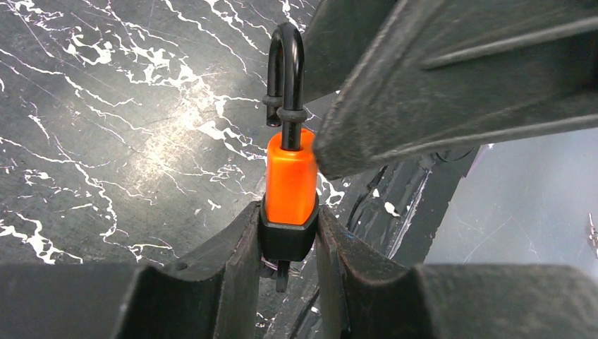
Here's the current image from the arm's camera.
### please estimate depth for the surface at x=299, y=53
0.10 meters

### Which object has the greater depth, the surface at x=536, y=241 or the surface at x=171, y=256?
the surface at x=536, y=241

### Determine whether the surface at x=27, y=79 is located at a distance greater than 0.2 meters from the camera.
yes

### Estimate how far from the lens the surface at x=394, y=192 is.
0.43 meters

